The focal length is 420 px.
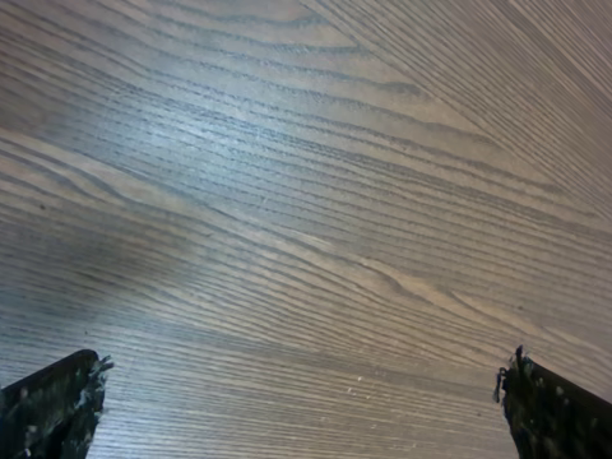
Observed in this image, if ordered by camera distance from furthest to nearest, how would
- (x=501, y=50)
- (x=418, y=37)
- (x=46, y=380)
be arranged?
(x=501, y=50)
(x=418, y=37)
(x=46, y=380)

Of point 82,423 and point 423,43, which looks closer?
point 82,423

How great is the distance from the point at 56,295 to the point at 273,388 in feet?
0.463

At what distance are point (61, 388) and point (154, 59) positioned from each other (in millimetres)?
170

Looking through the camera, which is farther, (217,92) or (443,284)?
(443,284)

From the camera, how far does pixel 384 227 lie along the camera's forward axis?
0.286 m

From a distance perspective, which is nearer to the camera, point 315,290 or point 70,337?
point 70,337

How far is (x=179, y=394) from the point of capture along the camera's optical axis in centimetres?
24.3

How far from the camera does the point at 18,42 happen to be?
0.178m

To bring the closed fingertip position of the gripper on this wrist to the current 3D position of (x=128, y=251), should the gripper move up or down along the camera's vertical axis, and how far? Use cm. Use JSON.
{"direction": "up", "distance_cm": 2.2}

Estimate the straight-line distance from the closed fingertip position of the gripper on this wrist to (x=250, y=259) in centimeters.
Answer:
15.5

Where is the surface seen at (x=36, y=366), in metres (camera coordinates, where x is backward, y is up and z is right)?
(-0.206, -0.069, -0.135)

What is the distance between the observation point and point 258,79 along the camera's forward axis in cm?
22.7

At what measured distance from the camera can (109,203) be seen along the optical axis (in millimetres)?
206

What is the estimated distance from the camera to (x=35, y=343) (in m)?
0.204

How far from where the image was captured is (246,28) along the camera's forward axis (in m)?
0.220

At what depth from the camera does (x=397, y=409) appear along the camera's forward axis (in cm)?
32.6

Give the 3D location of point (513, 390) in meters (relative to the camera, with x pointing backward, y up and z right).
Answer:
(-0.092, -0.036, 0.047)

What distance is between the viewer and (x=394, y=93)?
0.880 ft

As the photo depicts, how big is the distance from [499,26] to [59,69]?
0.934 feet

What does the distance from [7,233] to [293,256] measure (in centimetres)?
14.8

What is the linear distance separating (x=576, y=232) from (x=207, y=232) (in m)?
0.351

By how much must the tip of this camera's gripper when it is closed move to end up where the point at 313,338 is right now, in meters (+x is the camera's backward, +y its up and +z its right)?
(-0.182, -0.039, 0.005)

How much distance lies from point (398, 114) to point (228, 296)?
159 mm

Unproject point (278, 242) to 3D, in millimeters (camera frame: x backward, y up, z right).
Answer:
(-252, -8, -16)

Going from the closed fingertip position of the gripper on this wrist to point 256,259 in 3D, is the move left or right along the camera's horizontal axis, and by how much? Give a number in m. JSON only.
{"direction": "left", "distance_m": 0.029}

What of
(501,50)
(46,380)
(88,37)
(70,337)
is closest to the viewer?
(46,380)
